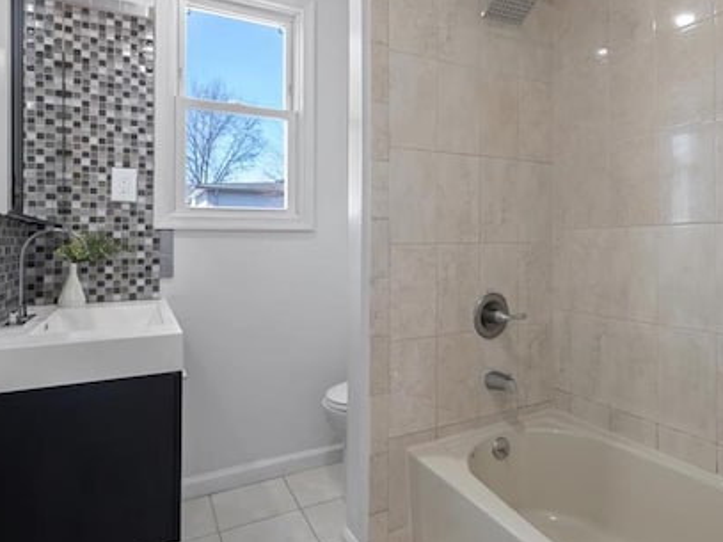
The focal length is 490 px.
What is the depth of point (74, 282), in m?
2.00
